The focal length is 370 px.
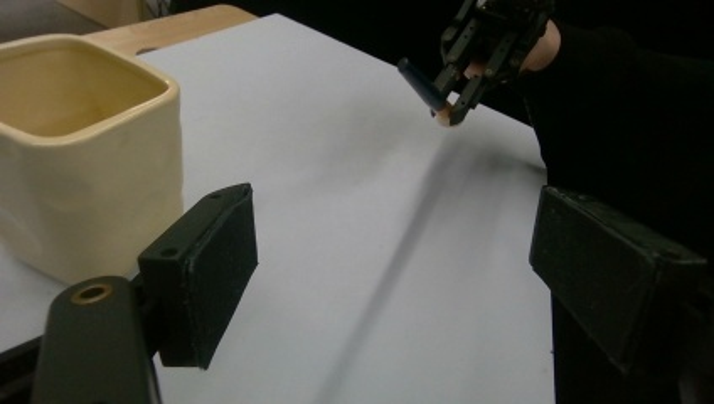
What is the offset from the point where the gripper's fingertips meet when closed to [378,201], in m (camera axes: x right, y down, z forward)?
(0.010, -0.003, 0.238)

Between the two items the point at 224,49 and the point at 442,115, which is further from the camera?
the point at 224,49

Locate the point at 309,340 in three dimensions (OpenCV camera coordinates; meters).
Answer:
(-0.031, 0.089, 0.233)

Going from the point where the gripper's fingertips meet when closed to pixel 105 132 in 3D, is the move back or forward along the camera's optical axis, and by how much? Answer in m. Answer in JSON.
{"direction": "forward", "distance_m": 0.047}

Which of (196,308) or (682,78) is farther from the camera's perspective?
(682,78)

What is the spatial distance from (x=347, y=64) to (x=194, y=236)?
519 mm

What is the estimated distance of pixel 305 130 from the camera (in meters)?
0.401

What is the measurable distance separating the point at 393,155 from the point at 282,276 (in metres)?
0.207

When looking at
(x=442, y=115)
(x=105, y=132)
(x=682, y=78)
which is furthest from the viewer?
(x=682, y=78)

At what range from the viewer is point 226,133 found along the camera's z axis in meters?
0.359

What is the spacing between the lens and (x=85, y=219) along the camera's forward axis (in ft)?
0.572

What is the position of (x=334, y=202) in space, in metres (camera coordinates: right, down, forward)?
(-0.021, 0.001, 0.331)

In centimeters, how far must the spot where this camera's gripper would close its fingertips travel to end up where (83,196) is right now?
14.6

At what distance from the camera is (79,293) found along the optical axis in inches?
2.54

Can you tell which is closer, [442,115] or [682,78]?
[442,115]

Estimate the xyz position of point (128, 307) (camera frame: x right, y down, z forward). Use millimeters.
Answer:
(-38, 18, 61)

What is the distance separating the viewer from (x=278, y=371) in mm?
215

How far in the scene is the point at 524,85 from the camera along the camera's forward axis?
38.1 cm

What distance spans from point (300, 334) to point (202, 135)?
0.714 feet

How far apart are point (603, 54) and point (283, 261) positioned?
0.363 m

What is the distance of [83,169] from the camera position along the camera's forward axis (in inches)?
6.21

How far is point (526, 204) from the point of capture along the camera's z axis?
0.415m

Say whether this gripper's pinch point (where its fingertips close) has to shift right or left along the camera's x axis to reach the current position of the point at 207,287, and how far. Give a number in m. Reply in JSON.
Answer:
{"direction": "left", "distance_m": 0.040}

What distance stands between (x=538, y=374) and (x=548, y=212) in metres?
0.222

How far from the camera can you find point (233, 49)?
48.4 centimetres

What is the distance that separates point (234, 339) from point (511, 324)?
20.8 centimetres

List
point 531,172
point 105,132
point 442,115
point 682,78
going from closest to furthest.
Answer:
point 105,132
point 442,115
point 682,78
point 531,172
